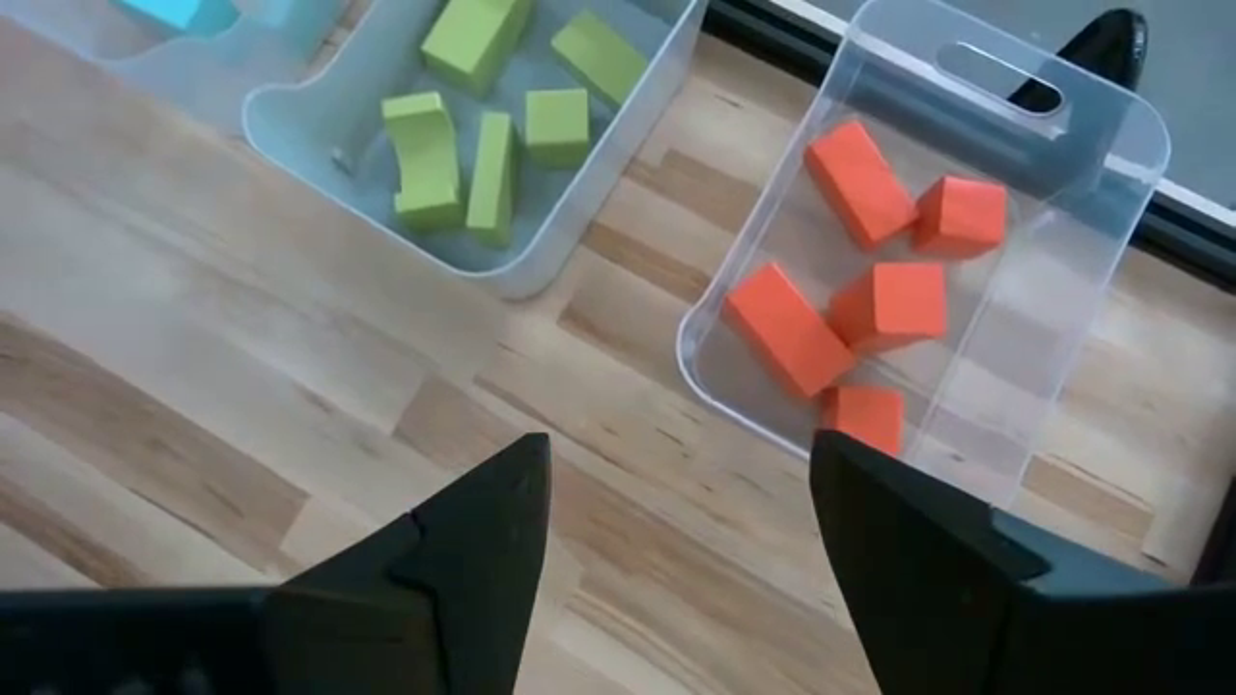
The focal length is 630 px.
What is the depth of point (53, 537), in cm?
30.8
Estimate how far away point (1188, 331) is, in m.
0.32
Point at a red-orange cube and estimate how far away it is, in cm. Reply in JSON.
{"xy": [958, 230], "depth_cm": 29.6}
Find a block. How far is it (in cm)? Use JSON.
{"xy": [860, 186], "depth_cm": 31.4}
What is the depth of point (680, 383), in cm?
32.2
